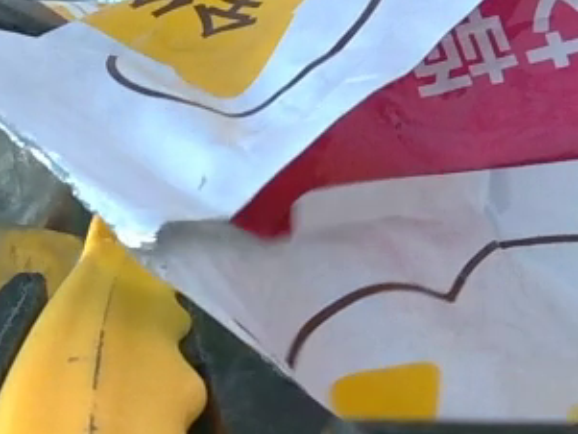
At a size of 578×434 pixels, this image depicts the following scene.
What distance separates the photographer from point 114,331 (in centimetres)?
10.0

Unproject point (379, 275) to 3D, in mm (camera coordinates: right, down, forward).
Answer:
(14, 9, 137)

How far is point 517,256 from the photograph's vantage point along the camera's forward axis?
15.5cm

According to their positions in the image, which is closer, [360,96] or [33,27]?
[360,96]

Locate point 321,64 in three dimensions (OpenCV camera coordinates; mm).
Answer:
(5, -24, 133)

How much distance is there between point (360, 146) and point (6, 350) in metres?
0.07

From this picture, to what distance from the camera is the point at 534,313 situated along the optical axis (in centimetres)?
15.2

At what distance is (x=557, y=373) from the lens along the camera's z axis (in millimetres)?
149

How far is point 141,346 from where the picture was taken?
97mm

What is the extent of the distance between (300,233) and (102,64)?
4.7 centimetres

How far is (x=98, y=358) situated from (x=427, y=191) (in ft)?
0.25

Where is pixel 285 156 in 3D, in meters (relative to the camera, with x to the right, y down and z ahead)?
(-0.001, -0.009, 0.118)

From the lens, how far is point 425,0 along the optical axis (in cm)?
14.0

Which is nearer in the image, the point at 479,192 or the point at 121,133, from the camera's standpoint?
the point at 121,133

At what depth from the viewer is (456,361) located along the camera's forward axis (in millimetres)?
138

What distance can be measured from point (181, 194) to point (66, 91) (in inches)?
1.41

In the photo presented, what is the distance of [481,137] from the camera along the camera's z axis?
6.31 inches

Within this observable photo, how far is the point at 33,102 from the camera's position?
13.0 centimetres

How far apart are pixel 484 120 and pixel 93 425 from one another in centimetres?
10.9
